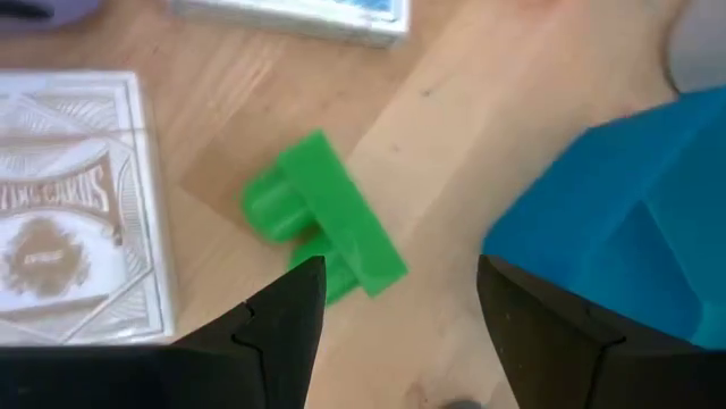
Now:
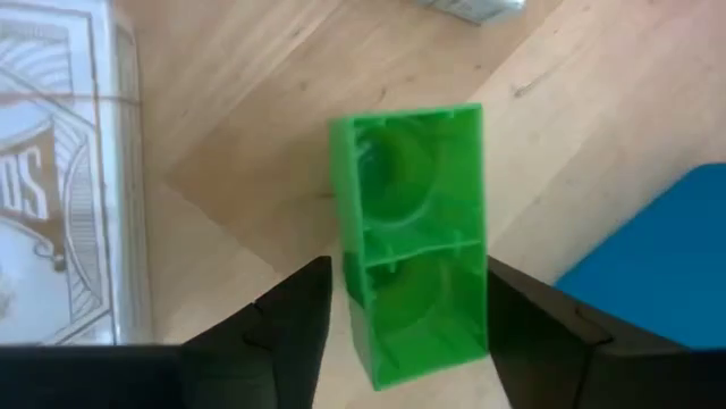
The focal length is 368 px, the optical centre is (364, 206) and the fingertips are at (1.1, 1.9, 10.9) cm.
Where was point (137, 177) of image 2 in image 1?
[160, 184]
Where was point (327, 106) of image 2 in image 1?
[285, 121]
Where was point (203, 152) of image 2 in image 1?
[202, 164]
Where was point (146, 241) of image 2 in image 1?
[170, 229]
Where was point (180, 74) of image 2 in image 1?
[180, 112]
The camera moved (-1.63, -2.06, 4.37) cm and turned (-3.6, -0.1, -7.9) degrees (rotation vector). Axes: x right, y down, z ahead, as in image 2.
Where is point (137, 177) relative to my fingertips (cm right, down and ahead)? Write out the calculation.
Same point in image 1: (160, 184)
Lens distortion: small
Without the rotation = (160, 184) rotated by (3.6, 0.1, 7.9) degrees = (166, 133)
Parallax in y = 133 - 177 = -44 px
Pixels from centre = 133 - 206 = -73 px
Depth = (focal length * move down - pixels from centre * move ahead) / parallax = (368 * (-2.06) - (-73) * 4.37) / (-44) = (-758.08 - (-319.01)) / (-44) = -439.07 / (-44) = 10.0 cm
Right of the camera = (x - centre x) * depth / focal length = (137 - 364) * 10.0 / 368 = -6.2 cm
Down from the camera = (y - centre y) * depth / focal length = (177 - 206) * 10.0 / 368 = -0.8 cm
From the fingertips = (right, down, depth) - fingertips = (-6.2, -0.8, 10.0) - (1.1, 1.9, 10.9) = (-7.3, -2.7, -0.9) cm
Between the fingers? no
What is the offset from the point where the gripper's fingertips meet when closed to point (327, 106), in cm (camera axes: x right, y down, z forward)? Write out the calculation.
Same point in image 1: (285, 121)
Lens distortion: small
Without the rotation = (285, 121) rotated by (3.6, 0.1, 7.9) degrees = (299, 86)
Parallax in x = 299 - 327 = -28 px
Pixels from centre = 299 - 364 = -65 px
Depth = (focal length * move right - pixels from centre * move ahead) / parallax = (368 * (-1.63) - (-65) * 4.37) / (-28) = (-599.84 - (-284.05)) / (-28) = -315.79 / (-28) = 11.3 cm
Right of the camera = (x - centre x) * depth / focal length = (327 - 364) * 11.3 / 368 = -1.1 cm
Down from the camera = (y - centre y) * depth / focal length = (106 - 206) * 11.3 / 368 = -3.1 cm
From the fingertips = (right, down, depth) - fingertips = (-1.1, -3.1, 11.3) - (1.1, 1.9, 10.9) = (-2.2, -5.0, 0.4) cm
Between the fingers? no
